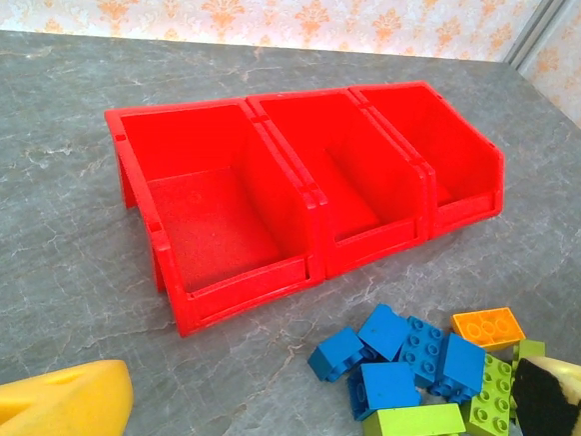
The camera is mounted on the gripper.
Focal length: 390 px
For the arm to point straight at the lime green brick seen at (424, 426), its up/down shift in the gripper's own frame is sixteen centimetres down.
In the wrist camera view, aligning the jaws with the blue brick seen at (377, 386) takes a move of four centimetres to the right and fourteen centimetres down.
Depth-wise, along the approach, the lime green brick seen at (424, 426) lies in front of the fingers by eleven centimetres.
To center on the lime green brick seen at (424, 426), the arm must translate right.
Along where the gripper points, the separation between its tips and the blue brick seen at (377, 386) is thirteen centimetres.
